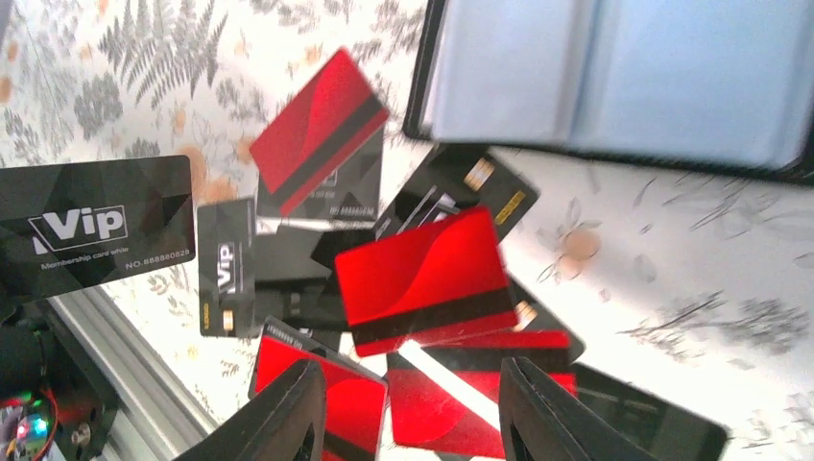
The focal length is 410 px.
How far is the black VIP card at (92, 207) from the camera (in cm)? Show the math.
True span ≈ 4.9 cm
Endpoints: (89, 163), (98, 284)
Span in the image = sqrt((98 - 89)^2 + (284 - 163)^2) = 121 px
Distance from the camera = focal length * true span / span in the image = 410 * 4.9 / 121 = 16.6 cm
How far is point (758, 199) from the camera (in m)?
0.14
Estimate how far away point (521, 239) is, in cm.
17.5
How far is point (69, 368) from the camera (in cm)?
31.7
